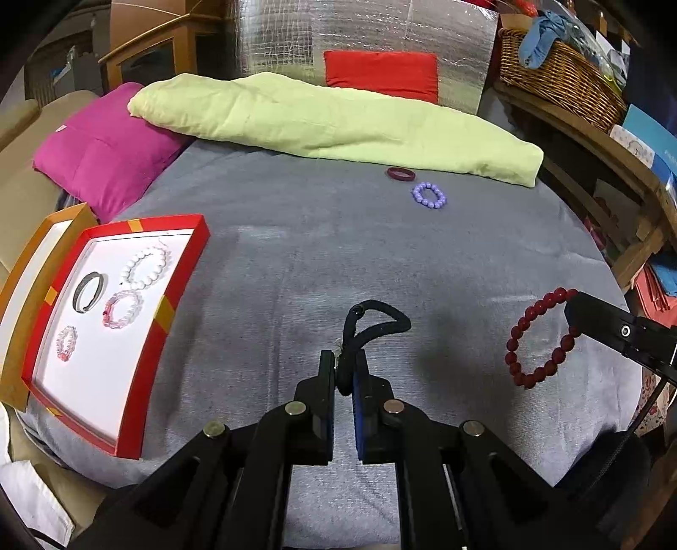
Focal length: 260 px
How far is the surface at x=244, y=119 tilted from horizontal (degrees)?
~59 degrees

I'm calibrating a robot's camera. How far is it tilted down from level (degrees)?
~49 degrees

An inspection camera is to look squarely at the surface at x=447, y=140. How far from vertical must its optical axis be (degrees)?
~31 degrees

